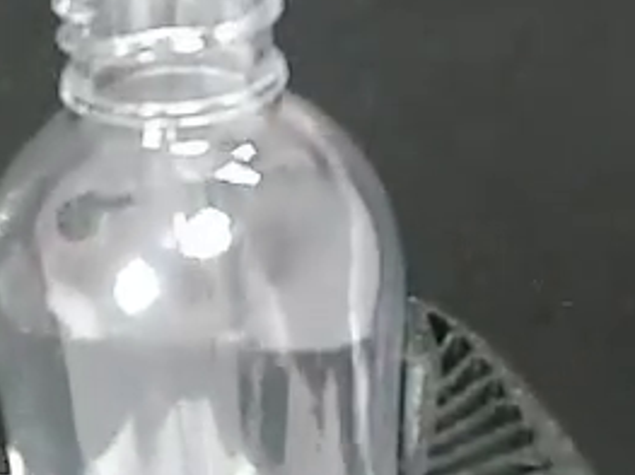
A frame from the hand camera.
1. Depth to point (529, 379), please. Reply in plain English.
Approximately 10.3 inches.
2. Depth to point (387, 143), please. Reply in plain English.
Approximately 9.7 inches.
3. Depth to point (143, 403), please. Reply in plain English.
Approximately 4.3 inches.
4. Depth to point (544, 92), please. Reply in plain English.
Approximately 10.0 inches.
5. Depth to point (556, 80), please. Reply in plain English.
Approximately 10.0 inches.
